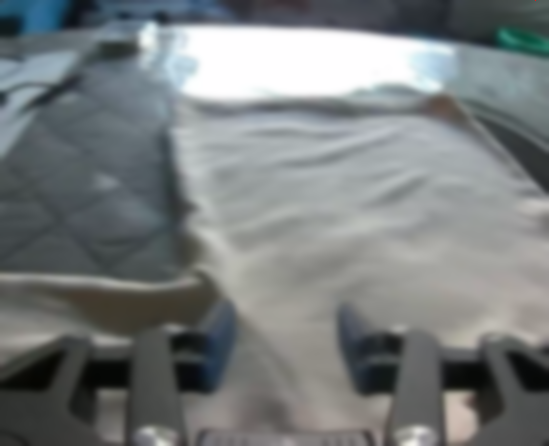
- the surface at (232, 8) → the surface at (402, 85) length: 141.5 centimeters.
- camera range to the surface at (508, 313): 22.1 centimeters.
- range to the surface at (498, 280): 24.1 centimeters.
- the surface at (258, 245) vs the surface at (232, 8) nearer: The surface at (258, 245).
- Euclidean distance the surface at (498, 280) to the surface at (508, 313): 2.6 centimeters.
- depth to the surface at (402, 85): 45.4 centimeters.
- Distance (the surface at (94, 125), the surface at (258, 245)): 19.5 centimeters.
